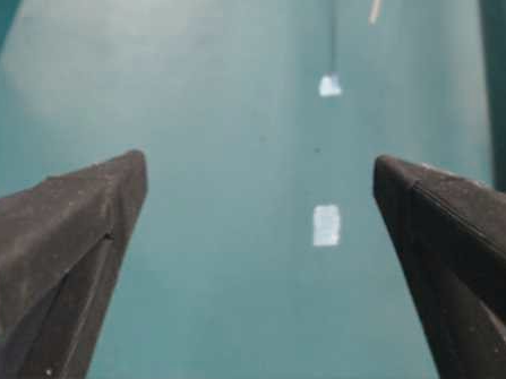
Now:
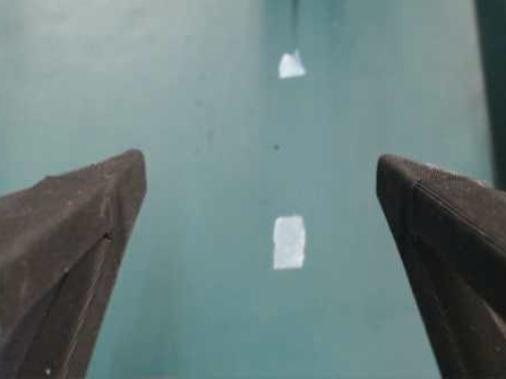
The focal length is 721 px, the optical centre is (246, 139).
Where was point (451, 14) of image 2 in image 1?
[462, 48]
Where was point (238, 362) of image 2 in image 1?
[283, 315]
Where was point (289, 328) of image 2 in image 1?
[324, 291]
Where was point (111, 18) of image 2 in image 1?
[182, 43]
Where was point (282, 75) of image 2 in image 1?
[322, 92]
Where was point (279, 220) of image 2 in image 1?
[317, 207]
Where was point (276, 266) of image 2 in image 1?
[315, 244]
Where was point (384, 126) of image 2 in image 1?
[404, 137]
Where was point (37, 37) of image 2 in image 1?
[123, 56]
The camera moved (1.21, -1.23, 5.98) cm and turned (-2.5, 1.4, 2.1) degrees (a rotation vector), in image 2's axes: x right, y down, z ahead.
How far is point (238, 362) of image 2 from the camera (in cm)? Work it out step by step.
In image 1: (283, 315)
Lens distortion: small
Corrected for the turn = (283, 315) rotated by (2.5, -1.4, -2.1) degrees = (271, 281)
Parallax in y = 281 - 362 = -81 px
Pixels from centre = 281 - 139 = 142 px
Depth = (focal length · move down - pixels from centre · move ahead) / parallax = (721 · (-1.23) - 142 · 5.98) / (-81) = (-886.83 - 849.16) / (-81) = -1735.99 / (-81) = 21.4 cm
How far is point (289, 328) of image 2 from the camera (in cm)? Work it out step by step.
In image 1: (324, 291)
Lens distortion: small
Corrected for the turn = (324, 291) rotated by (2.5, -1.4, -2.1) degrees = (311, 256)
Parallax in y = 256 - 328 = -72 px
Pixels from centre = 256 - 139 = 117 px
Depth = (focal length · move down - pixels from centre · move ahead) / parallax = (721 · (-1.23) - 117 · 5.98) / (-72) = (-886.83 - 699.66) / (-72) = -1586.49 / (-72) = 22.0 cm
